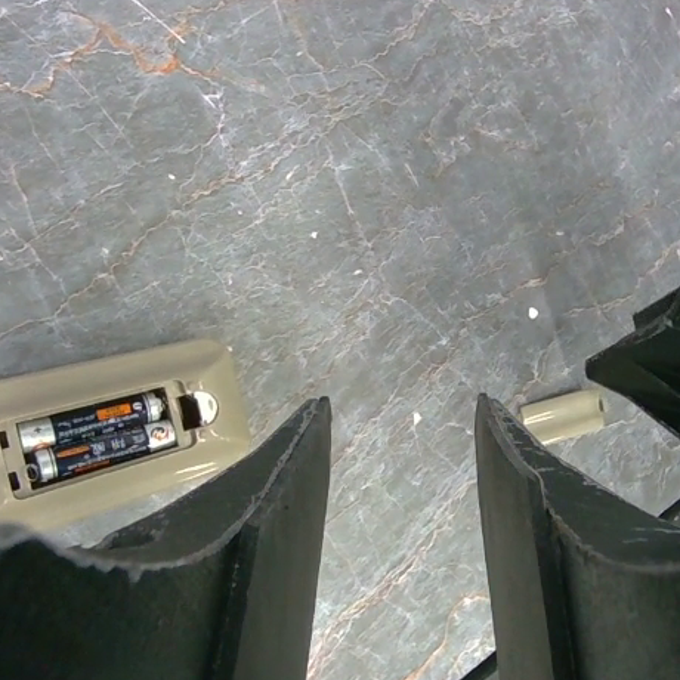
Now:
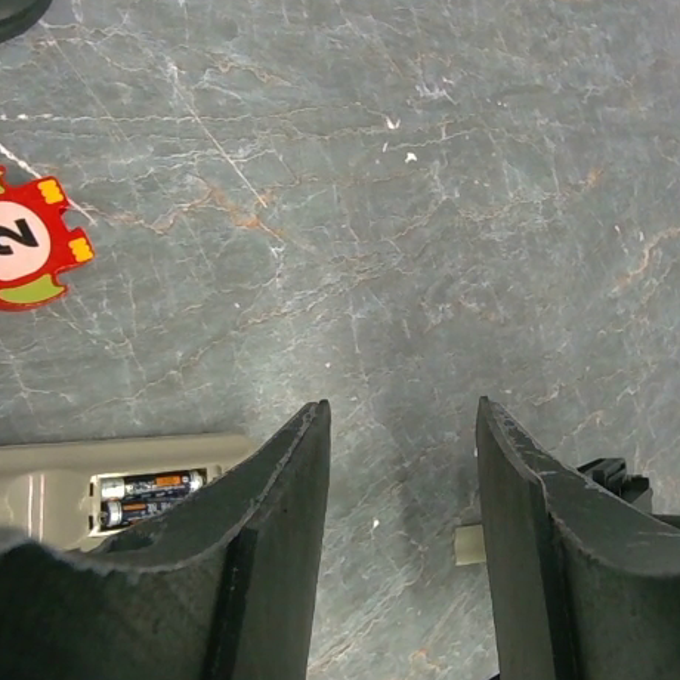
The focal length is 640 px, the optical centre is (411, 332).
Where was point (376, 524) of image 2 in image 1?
[417, 419]
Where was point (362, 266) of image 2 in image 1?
[336, 103]
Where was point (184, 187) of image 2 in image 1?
[57, 29]
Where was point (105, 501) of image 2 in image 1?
[30, 452]
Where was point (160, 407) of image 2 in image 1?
[95, 322]
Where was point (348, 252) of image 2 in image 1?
[312, 86]
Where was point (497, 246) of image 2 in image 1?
[514, 53]
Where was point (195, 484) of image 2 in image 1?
[153, 410]
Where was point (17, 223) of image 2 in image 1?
out of view
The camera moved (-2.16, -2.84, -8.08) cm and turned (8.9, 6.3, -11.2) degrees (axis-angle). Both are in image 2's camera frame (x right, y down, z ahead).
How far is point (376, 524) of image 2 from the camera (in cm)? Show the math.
In image 1: (417, 419)
Lens distortion: small
Without the rotation = (417, 419) rotated by (-8.9, -6.3, 11.2) degrees = (318, 516)
Parallax in x = 318 - 376 = -58 px
Pixels from centre = 318 - 411 = -93 px
Depth = (focal length * move right - pixels from centre * move ahead) / parallax = (640 * (-2.16) - (-93) * (-8.08)) / (-58) = (-1382.4 - 751.44) / (-58) = -2133.84 / (-58) = 36.8 cm
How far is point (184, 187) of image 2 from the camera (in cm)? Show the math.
In image 1: (57, 29)
Lens distortion: small
Without the rotation = (57, 29) rotated by (-8.9, -6.3, 11.2) degrees = (46, 61)
Parallax in x = 46 - 184 = -138 px
Pixels from centre = 46 - 411 = -365 px
Depth = (focal length * move right - pixels from centre * move ahead) / parallax = (640 * (-2.16) - (-365) * (-8.08)) / (-138) = (-1382.4 - 2949.2) / (-138) = -4331.6 / (-138) = 31.4 cm
